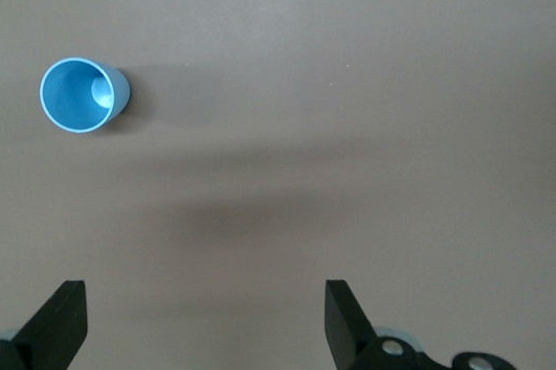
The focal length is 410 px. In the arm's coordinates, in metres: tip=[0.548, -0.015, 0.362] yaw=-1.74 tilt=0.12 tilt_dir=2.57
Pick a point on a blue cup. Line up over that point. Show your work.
Blue cup: pixel (84, 90)
Where the gripper would land: (237, 129)
Offset right in the picture ≈ -0.187 m
Offset up in the picture ≈ 0.055 m
Picture right, in the arm's axes = (cos(yaw), sin(yaw)) = (cos(-1.74), sin(-1.74)) = (-0.168, -0.986)
Picture up, in the arm's axes = (-sin(yaw), cos(yaw)) = (0.986, -0.168)
Move = offset right × picture right + offset up × picture up = -0.187 × (-0.168, -0.986) + 0.055 × (0.986, -0.168) = (0.086, 0.175) m
Target = tip + move = (0.548, -0.015) + (0.086, 0.175) = (0.634, 0.160) m
Distance to move = √(0.086² + 0.175²) = 0.195 m
Lined up already (within 0.02 m)? 0.195 ≥ 0.02, so no
